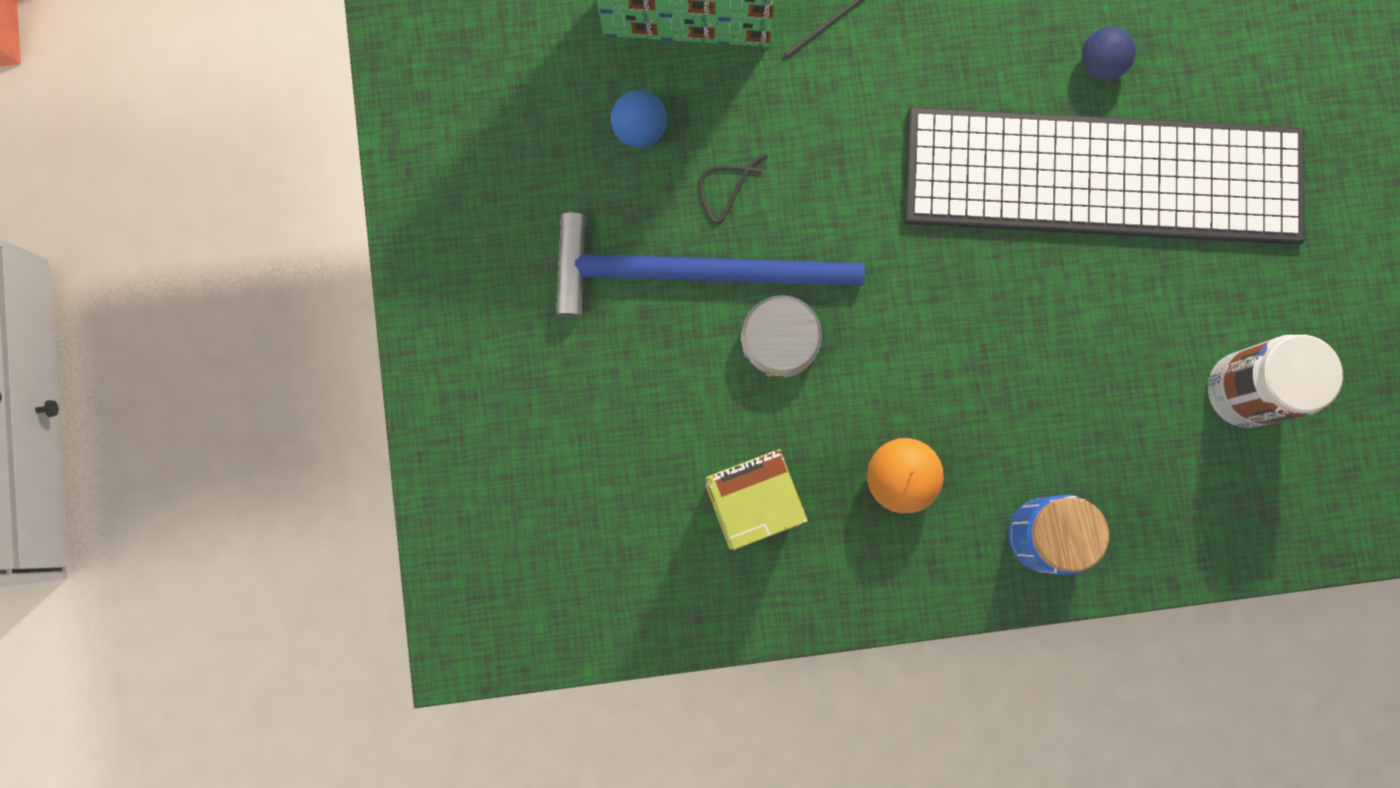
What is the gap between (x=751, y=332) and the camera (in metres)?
1.28

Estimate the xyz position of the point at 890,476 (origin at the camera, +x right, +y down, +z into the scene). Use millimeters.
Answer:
(194, 84, 1227)

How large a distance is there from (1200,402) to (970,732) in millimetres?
788

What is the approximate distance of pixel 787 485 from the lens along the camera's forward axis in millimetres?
1093

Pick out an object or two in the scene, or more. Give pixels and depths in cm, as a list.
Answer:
- jar (1058, 534): 118.7 cm

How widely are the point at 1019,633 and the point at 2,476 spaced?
154.5 cm

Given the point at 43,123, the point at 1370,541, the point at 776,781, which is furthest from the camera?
the point at 43,123

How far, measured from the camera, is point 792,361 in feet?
4.18

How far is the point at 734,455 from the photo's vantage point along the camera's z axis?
1298 mm

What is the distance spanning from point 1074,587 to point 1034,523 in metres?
0.13

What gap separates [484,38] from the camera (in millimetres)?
1356

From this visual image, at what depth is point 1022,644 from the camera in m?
1.90

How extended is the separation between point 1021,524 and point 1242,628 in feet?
2.90

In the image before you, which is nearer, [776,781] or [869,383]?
[869,383]

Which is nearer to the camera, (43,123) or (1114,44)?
(1114,44)

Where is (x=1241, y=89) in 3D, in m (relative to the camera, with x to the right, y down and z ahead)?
(0.604, -0.340, 1.346)

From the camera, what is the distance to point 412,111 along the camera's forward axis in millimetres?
1346

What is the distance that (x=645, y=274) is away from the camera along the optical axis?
130.1cm
